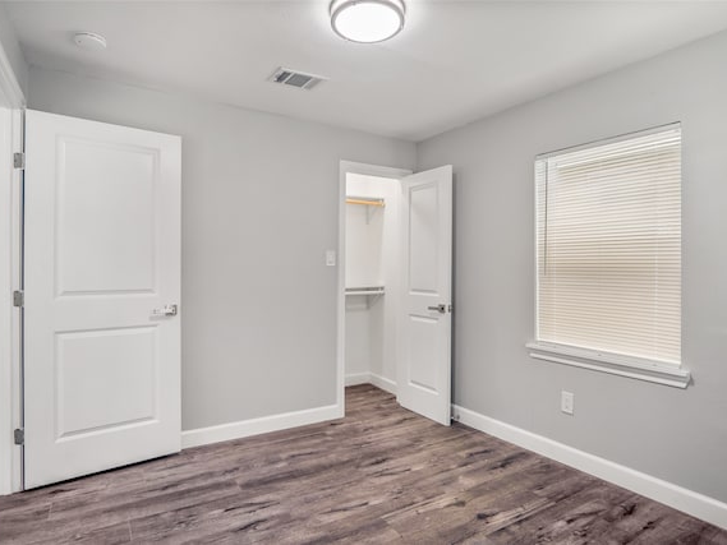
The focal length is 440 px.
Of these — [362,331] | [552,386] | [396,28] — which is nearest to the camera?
[396,28]

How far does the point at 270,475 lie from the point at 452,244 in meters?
2.27

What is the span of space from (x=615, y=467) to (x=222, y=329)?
8.92 ft

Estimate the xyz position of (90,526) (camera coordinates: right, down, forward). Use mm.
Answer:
(-1337, 1245, 2191)

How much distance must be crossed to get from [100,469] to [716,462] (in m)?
3.43

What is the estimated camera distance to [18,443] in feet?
8.24

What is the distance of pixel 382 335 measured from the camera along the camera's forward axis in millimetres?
4778

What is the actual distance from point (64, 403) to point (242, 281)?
1312 millimetres

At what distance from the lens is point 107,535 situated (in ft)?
6.95

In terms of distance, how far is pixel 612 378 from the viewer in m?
2.62

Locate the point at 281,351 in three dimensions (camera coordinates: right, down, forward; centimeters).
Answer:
(-65, 63, 352)

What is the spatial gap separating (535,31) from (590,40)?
1.08ft

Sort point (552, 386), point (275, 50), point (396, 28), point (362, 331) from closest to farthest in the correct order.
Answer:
point (396, 28) → point (275, 50) → point (552, 386) → point (362, 331)

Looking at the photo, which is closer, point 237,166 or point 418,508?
point 418,508

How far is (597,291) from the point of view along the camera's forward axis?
2.74m

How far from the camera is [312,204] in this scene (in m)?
3.66

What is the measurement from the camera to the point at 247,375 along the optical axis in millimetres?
3381

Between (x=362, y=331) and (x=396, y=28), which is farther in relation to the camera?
(x=362, y=331)

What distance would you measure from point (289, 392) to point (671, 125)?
3.11 m

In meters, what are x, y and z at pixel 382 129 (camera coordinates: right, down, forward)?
(0.17, -1.24, 3.84)

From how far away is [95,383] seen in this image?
271 centimetres

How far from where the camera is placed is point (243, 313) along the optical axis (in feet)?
11.0

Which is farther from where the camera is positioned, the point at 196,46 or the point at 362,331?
the point at 362,331
